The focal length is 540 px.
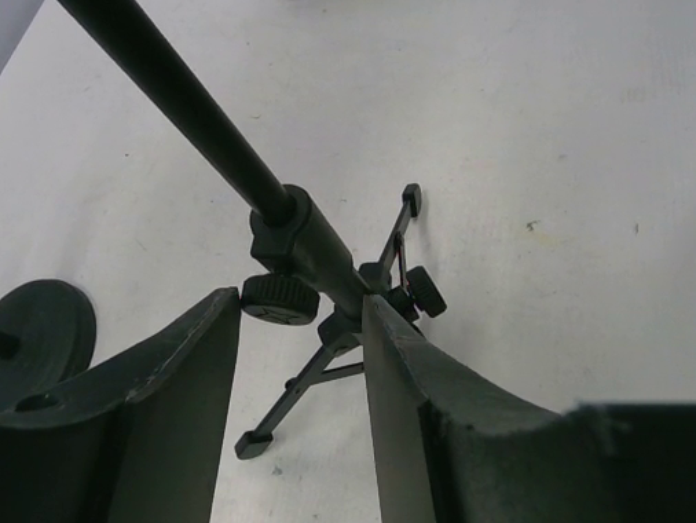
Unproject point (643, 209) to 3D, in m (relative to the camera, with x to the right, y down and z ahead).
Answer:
(0.151, -0.027, 0.284)

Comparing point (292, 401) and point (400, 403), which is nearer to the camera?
point (400, 403)

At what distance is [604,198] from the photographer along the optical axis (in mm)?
294

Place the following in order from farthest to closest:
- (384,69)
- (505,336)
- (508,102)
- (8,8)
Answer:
1. (8,8)
2. (384,69)
3. (508,102)
4. (505,336)

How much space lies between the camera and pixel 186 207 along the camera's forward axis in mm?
398

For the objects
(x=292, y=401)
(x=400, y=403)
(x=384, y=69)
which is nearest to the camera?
(x=400, y=403)

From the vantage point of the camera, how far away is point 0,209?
48.0 cm

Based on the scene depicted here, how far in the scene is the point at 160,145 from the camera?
1.444ft

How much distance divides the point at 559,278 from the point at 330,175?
158 mm

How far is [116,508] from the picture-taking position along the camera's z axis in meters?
0.064

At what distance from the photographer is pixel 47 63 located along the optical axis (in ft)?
1.860

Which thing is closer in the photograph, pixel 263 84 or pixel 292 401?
pixel 292 401

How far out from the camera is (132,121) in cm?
46.7

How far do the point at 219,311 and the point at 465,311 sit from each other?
0.191 meters

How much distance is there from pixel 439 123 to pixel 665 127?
126 millimetres

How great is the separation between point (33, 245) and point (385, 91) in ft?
1.042

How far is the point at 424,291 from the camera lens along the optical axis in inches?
8.74

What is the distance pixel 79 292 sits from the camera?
0.386 m

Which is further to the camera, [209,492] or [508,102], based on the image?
[508,102]

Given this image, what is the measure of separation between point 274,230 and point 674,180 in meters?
0.236

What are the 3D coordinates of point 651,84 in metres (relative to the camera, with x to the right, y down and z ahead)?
(0.173, -0.101, 0.313)

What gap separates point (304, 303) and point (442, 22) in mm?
312

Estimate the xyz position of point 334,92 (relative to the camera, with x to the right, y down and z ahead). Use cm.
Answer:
(-1.0, -12.5, 39.6)
